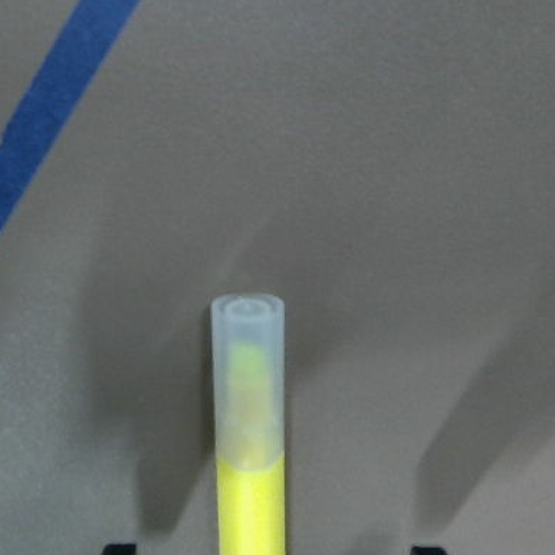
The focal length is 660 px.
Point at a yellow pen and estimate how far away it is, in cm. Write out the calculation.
Position in the image: (246, 319)
Opposite edges: (216, 427), (282, 427)
Size in pixels = 282 − 216 = 66 px
True size ≈ 1.5 cm
Depth = focal length × true size / size in pixels = 660 × 1.5 / 66 = 15.0 cm
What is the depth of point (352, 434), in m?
0.159
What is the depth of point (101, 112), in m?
0.139
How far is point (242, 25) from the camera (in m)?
0.135
